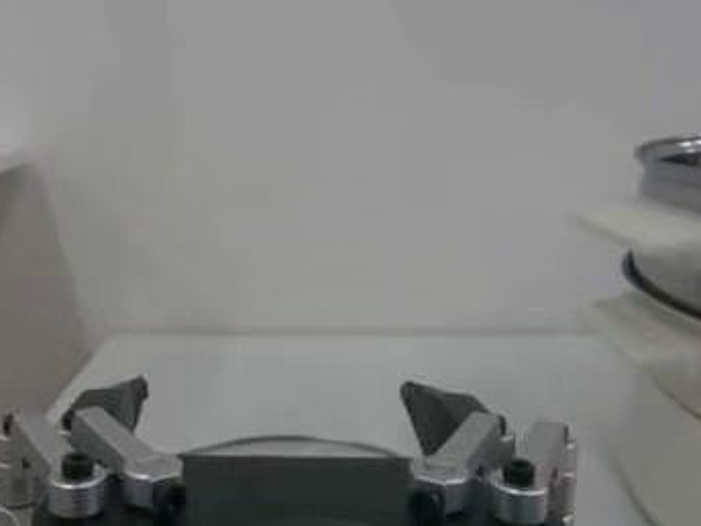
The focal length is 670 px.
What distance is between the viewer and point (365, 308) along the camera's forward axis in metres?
0.714

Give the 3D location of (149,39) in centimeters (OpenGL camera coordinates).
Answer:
(-20.0, 22.2, -63.7)

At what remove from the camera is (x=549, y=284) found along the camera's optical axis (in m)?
0.712

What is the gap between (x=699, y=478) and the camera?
395 mm

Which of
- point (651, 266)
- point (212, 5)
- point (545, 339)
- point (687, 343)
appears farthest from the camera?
point (545, 339)

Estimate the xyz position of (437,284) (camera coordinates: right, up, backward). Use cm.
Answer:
(8.5, -2.1, -71.0)

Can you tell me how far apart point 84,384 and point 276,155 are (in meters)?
0.289

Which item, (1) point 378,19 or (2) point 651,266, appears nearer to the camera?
(2) point 651,266

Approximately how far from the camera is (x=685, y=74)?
0.665 m

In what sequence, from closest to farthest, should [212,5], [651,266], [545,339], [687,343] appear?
[687,343] → [651,266] → [212,5] → [545,339]

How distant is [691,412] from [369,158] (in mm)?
372

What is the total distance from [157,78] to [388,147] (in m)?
0.241

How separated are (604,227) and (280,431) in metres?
0.288

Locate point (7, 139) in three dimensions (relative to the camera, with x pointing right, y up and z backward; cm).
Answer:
(-36.3, 13.0, -65.9)

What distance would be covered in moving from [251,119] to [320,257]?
15.9cm

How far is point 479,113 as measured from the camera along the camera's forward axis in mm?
667

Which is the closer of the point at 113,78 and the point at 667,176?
the point at 667,176

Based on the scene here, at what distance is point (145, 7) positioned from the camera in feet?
2.064

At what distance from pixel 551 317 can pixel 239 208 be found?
33.7 cm

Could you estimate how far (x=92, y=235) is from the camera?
688mm

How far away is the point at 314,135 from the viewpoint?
2.190 ft

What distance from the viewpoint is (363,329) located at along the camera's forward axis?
0.718 meters

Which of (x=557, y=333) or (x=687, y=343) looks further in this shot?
(x=557, y=333)
